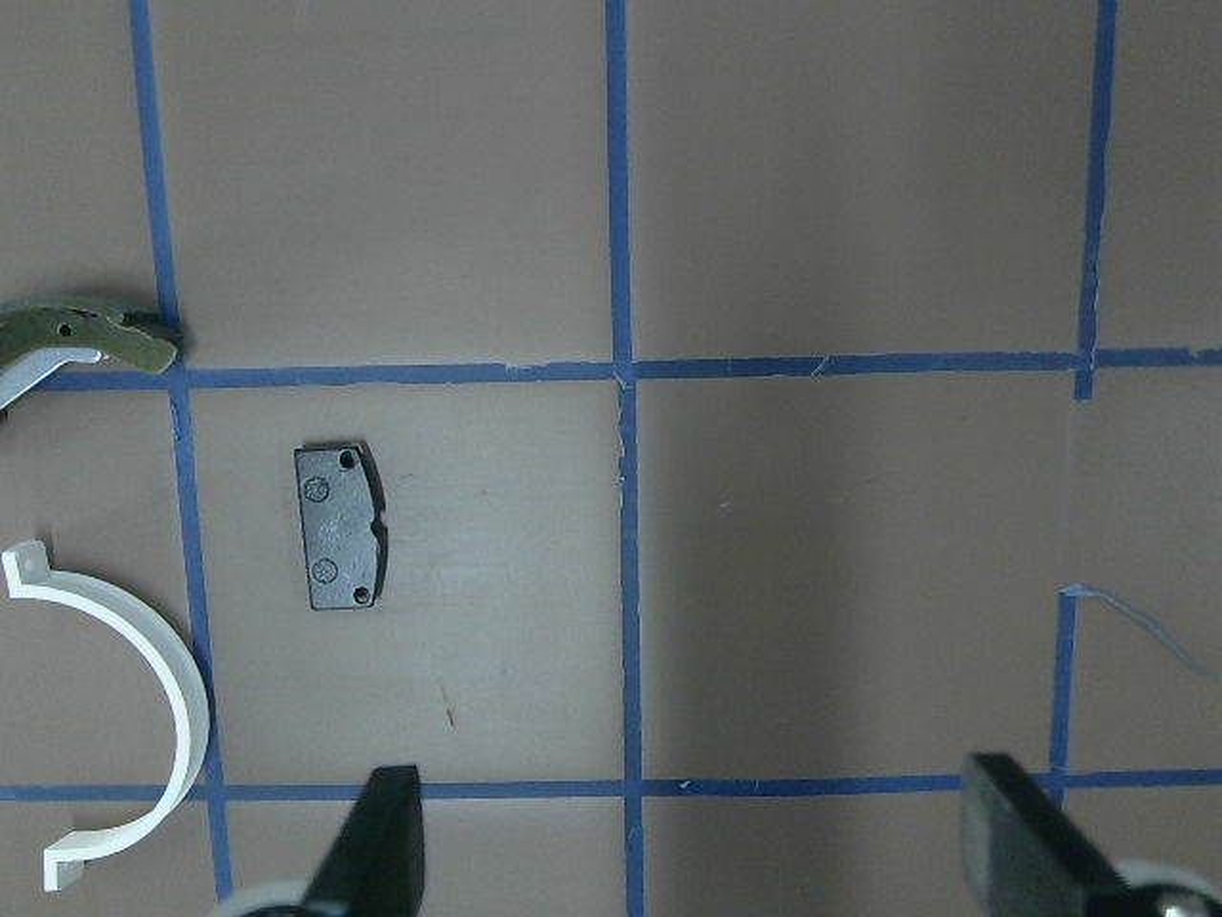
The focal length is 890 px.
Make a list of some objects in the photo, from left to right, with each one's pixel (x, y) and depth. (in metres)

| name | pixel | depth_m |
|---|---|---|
| white curved plastic bracket | [25, 566] | 0.470 |
| green curved handle | [136, 339] | 0.445 |

